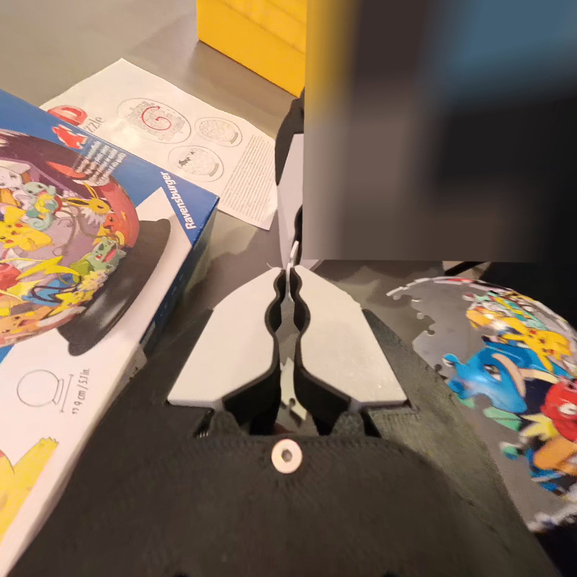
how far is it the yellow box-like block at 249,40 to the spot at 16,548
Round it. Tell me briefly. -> Looks like 49cm.
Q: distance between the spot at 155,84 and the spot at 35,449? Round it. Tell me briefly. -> Looks like 34cm.
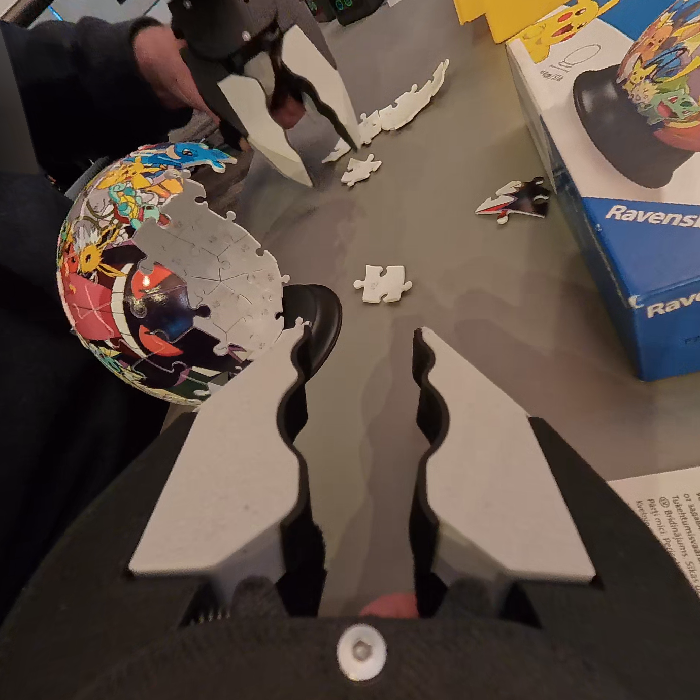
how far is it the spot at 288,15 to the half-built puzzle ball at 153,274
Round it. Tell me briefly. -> Looks like 27cm.
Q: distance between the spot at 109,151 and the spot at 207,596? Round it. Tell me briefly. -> Looks like 51cm.
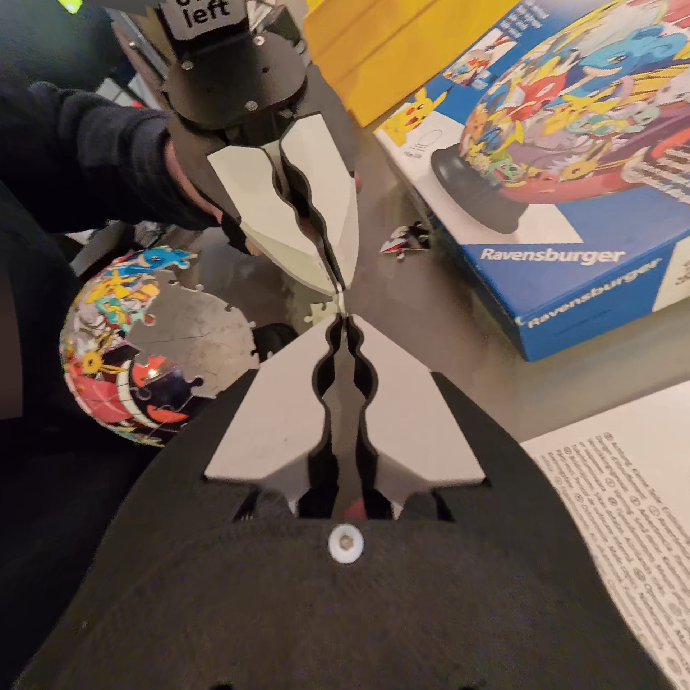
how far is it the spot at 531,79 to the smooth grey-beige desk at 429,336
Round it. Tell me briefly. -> Looks like 14cm.
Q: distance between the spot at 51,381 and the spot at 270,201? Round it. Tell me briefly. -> Looks like 21cm.
